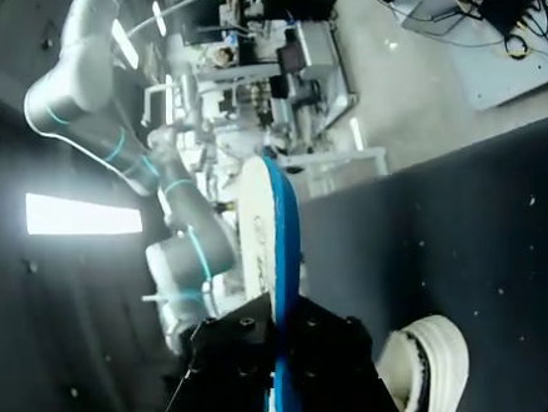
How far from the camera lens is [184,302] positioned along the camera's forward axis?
436 millimetres

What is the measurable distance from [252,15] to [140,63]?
334.3 centimetres

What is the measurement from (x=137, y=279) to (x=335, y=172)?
3743mm

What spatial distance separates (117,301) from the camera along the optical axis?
3.320m

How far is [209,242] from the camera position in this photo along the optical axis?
0.459m

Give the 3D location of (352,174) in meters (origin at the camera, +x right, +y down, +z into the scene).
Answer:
(0.575, -0.232, 1.861)

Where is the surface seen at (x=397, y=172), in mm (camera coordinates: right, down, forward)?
(128, -34, 250)

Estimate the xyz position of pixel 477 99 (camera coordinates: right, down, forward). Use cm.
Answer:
(70.1, -36.6, 65.2)

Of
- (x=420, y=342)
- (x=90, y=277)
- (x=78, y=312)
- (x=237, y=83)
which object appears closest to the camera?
(x=420, y=342)

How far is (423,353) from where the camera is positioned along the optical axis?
16.0 centimetres

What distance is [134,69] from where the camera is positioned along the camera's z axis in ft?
12.284

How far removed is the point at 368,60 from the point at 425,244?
5.178 feet

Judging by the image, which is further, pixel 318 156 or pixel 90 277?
pixel 90 277

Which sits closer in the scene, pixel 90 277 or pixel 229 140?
pixel 90 277

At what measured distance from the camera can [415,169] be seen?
8.61 inches

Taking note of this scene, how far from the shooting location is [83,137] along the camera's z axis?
0.426 metres

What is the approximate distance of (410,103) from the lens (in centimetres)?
113.7

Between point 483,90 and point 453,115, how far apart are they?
25.6 centimetres

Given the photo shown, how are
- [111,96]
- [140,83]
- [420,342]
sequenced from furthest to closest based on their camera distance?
[140,83], [111,96], [420,342]

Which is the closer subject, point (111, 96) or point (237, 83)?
point (111, 96)

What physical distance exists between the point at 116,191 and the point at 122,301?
1.739 metres

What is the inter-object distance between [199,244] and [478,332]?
422mm

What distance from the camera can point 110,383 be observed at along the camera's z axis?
2535 millimetres
